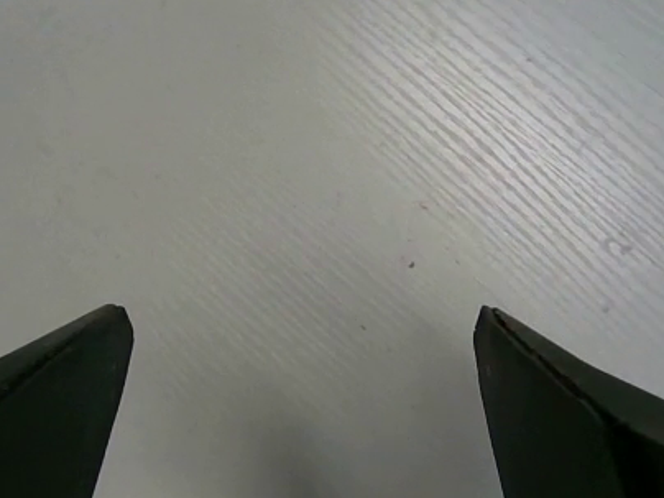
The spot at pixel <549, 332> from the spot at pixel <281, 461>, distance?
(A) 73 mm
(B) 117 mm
(B) 117 mm

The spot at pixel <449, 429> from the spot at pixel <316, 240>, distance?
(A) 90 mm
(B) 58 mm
(A) 90 mm

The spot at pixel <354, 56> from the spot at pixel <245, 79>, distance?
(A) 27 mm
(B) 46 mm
(B) 46 mm

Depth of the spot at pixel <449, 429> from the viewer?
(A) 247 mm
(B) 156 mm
(A) 247 mm

